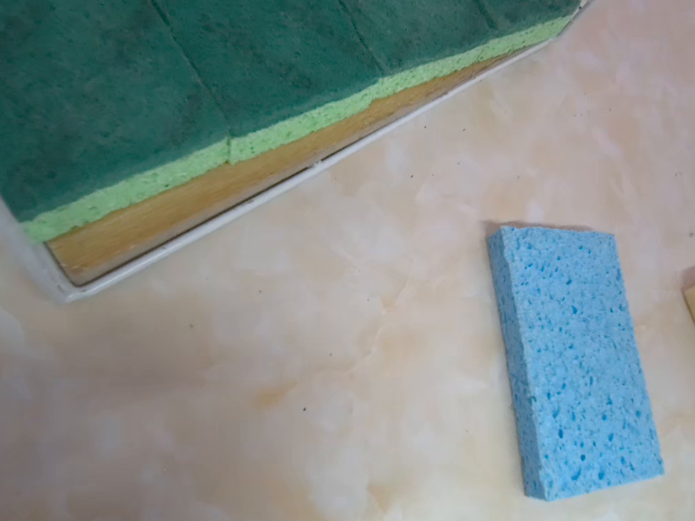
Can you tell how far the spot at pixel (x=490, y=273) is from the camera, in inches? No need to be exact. The camera is 9 in from the spot at pixel (x=490, y=273).
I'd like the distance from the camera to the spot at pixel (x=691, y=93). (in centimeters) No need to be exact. Looks like 33 cm.
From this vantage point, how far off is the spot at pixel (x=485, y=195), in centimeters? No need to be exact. It's about 24 cm away.
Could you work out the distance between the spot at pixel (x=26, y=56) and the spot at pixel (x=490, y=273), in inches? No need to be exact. About 8 in.
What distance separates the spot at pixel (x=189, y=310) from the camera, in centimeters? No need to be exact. I'd estimate 17 cm.
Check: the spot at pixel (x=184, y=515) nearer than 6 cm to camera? No
